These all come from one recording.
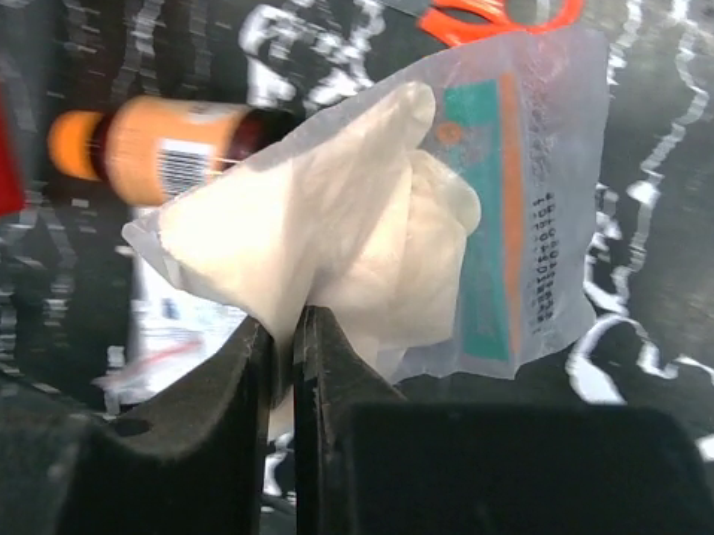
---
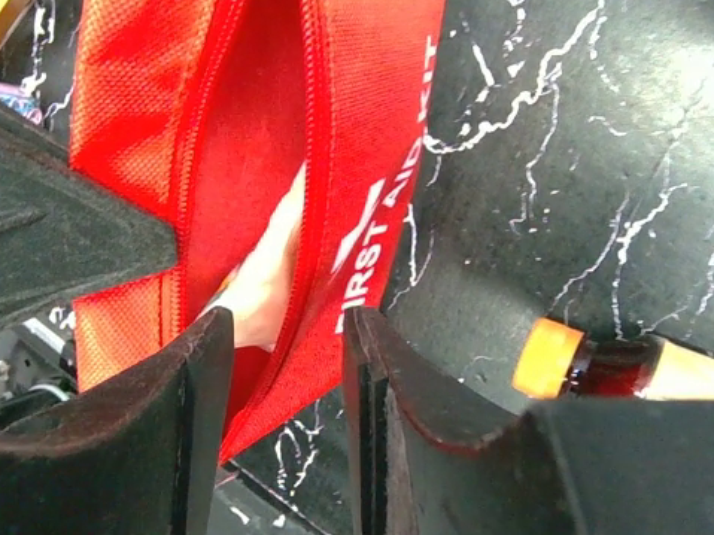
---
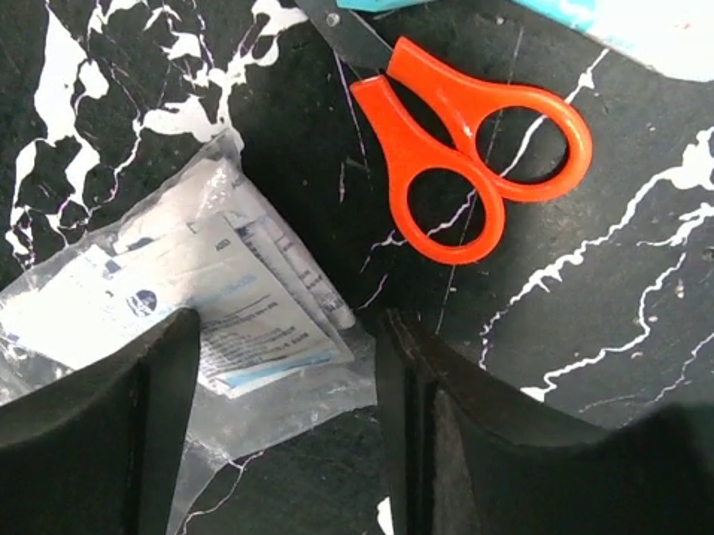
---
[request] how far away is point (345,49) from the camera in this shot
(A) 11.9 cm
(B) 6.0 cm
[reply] A
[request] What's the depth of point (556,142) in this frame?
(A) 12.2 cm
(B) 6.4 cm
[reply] A
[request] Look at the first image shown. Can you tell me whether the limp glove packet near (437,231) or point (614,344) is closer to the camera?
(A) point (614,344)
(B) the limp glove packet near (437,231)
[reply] B
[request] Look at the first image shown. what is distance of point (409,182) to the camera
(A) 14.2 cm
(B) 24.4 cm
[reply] A
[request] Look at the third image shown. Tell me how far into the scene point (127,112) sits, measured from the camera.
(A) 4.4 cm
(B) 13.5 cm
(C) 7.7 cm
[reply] B
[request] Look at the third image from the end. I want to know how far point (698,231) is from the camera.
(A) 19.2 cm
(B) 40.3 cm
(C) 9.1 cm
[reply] A
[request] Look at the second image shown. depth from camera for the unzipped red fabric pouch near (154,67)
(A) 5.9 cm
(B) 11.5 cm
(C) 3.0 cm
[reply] B
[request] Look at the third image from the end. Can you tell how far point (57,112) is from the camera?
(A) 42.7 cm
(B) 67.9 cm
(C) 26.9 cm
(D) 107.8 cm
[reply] C
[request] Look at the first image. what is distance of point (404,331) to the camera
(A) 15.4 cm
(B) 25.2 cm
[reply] A
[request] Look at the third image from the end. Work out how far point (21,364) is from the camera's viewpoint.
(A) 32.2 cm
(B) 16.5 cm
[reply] A
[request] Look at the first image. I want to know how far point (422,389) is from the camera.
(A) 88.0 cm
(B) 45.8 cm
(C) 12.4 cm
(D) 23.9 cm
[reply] D
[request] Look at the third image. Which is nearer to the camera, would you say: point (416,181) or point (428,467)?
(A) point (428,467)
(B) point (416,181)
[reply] A
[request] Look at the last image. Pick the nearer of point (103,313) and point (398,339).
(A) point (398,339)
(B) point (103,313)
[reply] A
